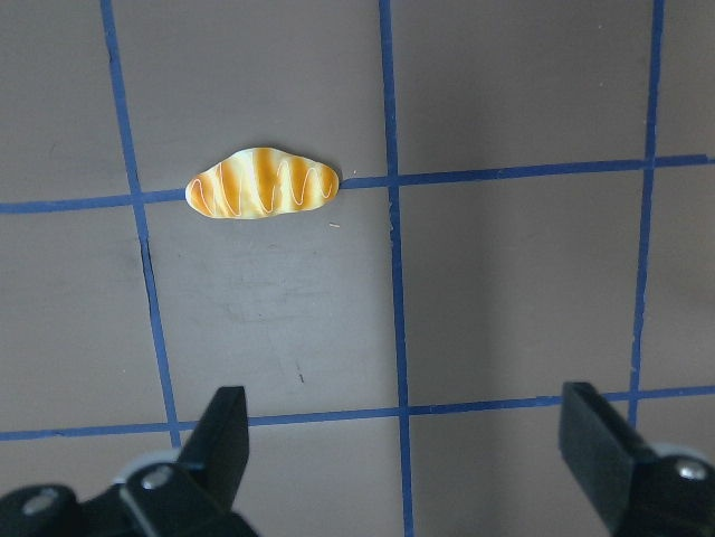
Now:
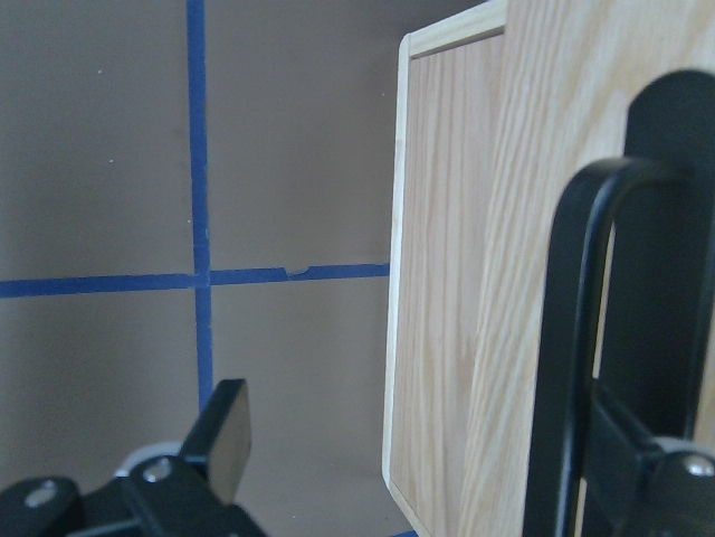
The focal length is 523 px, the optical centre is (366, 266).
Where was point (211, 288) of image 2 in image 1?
[655, 169]
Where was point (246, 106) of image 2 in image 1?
[689, 37]
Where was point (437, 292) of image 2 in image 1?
out of view
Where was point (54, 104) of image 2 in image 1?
[572, 50]
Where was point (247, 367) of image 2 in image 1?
[673, 230]
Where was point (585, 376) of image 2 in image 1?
moved
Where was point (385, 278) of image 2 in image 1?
out of view
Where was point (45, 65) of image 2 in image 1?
[569, 26]
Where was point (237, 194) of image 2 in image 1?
[677, 100]
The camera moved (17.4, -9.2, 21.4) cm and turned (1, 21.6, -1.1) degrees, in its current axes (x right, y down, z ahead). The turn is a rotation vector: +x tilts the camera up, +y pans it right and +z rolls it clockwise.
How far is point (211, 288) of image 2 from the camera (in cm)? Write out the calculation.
In image 1: (655, 169)
Lens distortion: small
With the camera's turn undone = (655, 169) rotated by (-1, -21.6, 1.1) degrees = (434, 192)
Shift in x = 434 - 211 = 223 px
Pixels from centre = 434 - 366 = 68 px
Depth = (focal length * move right - pixels from centre * move ahead) / shift = (523 * 17.4 - 68 * 21.4) / 223 = (9100.2 - 1455.2) / 223 = 7645 / 223 = 34.3 cm
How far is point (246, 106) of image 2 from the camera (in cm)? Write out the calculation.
In image 1: (689, 37)
Lens distortion: small
With the camera's turn undone = (689, 37) rotated by (-1, -21.6, 1.1) degrees = (461, 82)
Shift in x = 461 - 246 = 215 px
Pixels from centre = 461 - 366 = 95 px
Depth = (focal length * move right - pixels from centre * move ahead) / shift = (523 * 17.4 - 95 * 21.4) / 215 = (9100.2 - 2033) / 215 = 7067.2 / 215 = 32.9 cm
